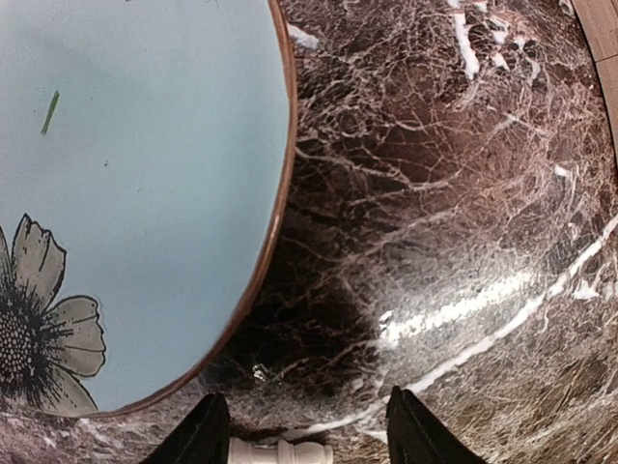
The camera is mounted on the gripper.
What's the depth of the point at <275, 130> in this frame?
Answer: I'd say 7.6 cm.
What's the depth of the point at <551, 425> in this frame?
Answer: I'd say 11.8 cm.
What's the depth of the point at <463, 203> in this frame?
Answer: I'd say 10.2 cm.
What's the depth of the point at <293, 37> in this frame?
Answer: I'd say 9.3 cm.
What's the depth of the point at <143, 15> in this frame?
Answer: I'd say 8.2 cm.
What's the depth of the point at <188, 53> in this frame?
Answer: I'd say 8.2 cm.
